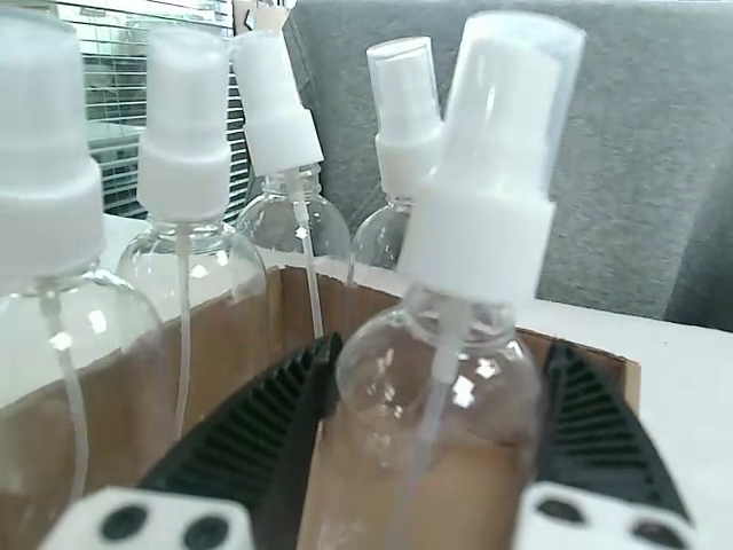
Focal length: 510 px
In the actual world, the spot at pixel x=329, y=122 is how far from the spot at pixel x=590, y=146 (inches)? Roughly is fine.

Roughly 8 inches.

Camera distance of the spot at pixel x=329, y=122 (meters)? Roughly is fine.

Close to 0.44 meters.

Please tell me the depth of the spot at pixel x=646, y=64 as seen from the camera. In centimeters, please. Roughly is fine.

I'd estimate 32 centimeters.

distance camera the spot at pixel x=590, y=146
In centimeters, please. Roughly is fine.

The depth is 34 centimeters.

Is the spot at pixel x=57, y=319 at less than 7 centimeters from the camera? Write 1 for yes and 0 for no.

0

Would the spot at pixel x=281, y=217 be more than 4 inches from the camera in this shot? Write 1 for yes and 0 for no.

1

